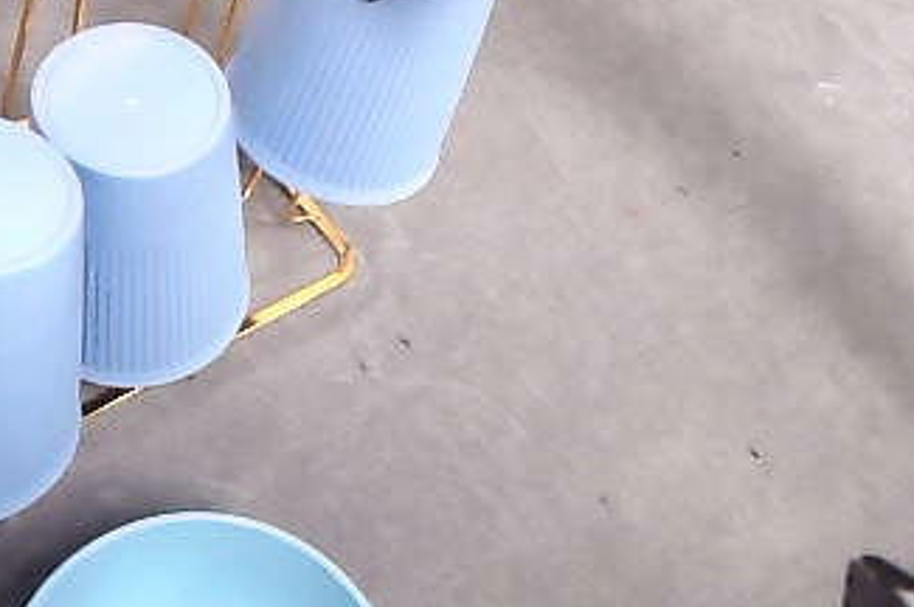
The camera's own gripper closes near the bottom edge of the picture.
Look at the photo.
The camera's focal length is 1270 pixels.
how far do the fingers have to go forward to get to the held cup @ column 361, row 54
0.306 m.

